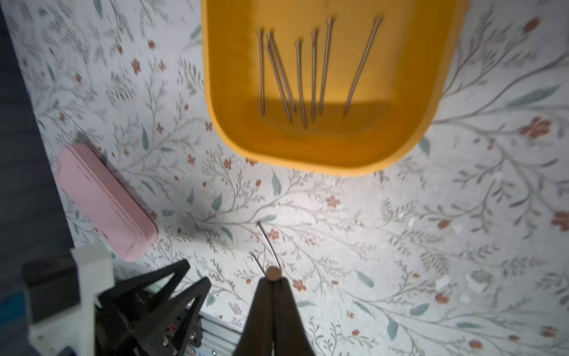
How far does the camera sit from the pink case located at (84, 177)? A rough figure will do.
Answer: About 0.32 m.
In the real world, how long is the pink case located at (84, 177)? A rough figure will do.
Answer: About 0.20 m.
